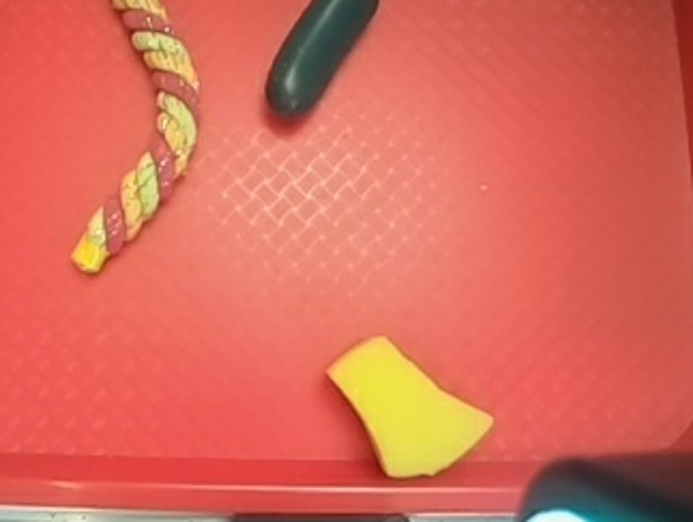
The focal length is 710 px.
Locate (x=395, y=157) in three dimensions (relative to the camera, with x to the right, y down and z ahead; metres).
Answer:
(0.022, -0.044, 0.311)

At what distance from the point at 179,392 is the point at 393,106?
6.03 inches

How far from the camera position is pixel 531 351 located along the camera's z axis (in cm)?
30.9

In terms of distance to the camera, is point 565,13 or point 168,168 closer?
point 168,168

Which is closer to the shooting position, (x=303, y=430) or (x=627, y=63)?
(x=303, y=430)

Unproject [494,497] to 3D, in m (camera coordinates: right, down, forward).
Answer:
(0.059, 0.093, 0.284)

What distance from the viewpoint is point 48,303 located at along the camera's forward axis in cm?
28.2

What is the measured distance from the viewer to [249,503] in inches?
10.63

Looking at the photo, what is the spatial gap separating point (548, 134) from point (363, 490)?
17.3 cm

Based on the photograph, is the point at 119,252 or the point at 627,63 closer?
the point at 119,252

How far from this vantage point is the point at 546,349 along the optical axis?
31.0cm

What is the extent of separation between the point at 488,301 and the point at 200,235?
125 millimetres

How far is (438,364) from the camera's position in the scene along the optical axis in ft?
0.991

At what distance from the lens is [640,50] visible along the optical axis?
335 millimetres

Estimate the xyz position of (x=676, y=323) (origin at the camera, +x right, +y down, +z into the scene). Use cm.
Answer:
(14.4, 2.7, 32.0)

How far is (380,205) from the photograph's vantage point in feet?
1.009

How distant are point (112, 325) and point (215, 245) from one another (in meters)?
0.054

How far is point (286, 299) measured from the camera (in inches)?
11.67

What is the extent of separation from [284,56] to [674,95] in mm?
180

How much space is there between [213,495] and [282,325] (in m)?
0.073

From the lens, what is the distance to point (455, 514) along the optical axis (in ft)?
0.934
